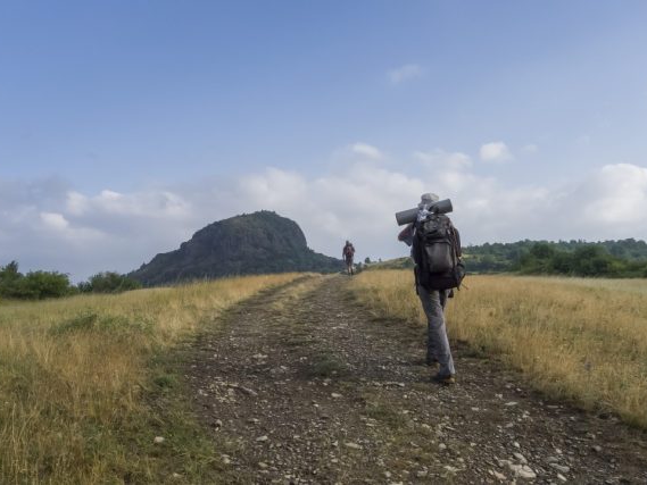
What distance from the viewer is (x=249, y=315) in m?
12.2

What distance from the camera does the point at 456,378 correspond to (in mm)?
6493

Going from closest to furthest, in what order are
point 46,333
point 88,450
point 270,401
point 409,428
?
point 88,450 → point 409,428 → point 270,401 → point 46,333

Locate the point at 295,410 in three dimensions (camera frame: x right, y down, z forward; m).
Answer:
(-0.33, 1.93, 5.25)

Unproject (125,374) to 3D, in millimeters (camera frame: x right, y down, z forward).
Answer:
(-2332, 1558, 5427)

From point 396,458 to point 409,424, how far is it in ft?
2.55

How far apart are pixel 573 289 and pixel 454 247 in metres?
17.1

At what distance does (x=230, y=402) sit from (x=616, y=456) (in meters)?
4.06

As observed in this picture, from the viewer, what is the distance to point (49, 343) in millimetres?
6519

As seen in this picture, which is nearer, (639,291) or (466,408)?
(466,408)

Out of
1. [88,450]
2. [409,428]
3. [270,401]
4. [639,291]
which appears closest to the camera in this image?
[88,450]

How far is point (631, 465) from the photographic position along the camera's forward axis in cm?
415

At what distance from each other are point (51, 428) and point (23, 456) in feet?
1.70

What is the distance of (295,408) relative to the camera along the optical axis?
5.33 meters

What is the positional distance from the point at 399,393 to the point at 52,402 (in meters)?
3.86

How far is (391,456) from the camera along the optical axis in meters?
4.14

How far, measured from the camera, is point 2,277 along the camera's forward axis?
2547 cm

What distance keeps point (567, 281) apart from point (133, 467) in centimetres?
3209

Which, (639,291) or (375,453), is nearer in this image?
(375,453)

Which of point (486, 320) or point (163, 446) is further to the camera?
point (486, 320)

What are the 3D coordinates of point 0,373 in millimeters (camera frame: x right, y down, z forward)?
(-3733, 1515, 5341)

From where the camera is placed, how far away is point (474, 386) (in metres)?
6.19

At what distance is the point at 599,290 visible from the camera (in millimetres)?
21909
